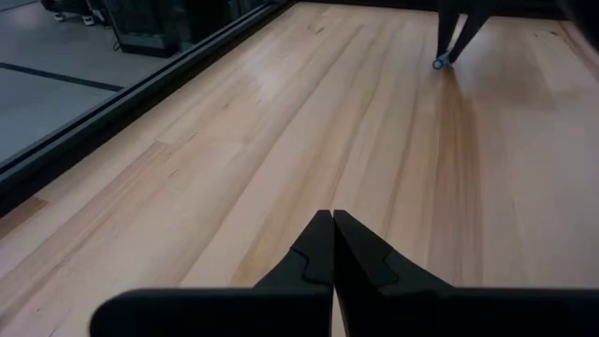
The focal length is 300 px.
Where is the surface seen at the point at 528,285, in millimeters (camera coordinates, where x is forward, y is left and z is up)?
(145, -110, -56)

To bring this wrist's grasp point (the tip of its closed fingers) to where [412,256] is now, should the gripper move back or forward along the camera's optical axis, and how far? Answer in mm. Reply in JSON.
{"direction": "forward", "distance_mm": 50}

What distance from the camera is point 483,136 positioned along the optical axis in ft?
0.765

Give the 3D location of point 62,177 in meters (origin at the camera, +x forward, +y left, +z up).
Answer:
(0.212, 0.169, -0.004)

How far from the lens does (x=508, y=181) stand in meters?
0.197

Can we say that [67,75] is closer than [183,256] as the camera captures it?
No

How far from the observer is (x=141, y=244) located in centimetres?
16.9

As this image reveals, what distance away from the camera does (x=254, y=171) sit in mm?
211

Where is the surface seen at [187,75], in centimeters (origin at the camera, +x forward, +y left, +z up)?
(31.6, 11.9, 10.1)

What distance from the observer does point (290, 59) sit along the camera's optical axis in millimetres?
350

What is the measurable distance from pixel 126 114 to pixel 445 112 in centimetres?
27.4

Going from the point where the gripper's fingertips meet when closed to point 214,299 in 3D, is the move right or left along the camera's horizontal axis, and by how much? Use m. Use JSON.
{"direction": "left", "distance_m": 0.020}

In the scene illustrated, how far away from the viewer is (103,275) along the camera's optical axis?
15.6cm

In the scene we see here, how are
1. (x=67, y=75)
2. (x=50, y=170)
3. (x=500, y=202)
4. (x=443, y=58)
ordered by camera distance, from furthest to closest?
(x=67, y=75) → (x=443, y=58) → (x=50, y=170) → (x=500, y=202)

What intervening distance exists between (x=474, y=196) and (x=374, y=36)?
11.07 inches

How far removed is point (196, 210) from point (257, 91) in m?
0.151

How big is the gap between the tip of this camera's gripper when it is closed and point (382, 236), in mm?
71

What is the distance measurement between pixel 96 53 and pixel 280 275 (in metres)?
3.213

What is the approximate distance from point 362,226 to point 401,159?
140 millimetres

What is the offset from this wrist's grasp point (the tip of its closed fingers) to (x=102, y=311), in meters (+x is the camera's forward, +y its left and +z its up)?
(-0.075, 0.033, 0.003)

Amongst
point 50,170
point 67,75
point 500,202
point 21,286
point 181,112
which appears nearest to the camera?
point 21,286

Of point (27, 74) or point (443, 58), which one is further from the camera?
point (27, 74)

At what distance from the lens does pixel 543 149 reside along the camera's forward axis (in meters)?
0.220

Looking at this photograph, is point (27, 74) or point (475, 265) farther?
point (27, 74)

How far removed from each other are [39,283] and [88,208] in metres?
0.050

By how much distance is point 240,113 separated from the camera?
10.55 inches

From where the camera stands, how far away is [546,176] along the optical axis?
199 millimetres
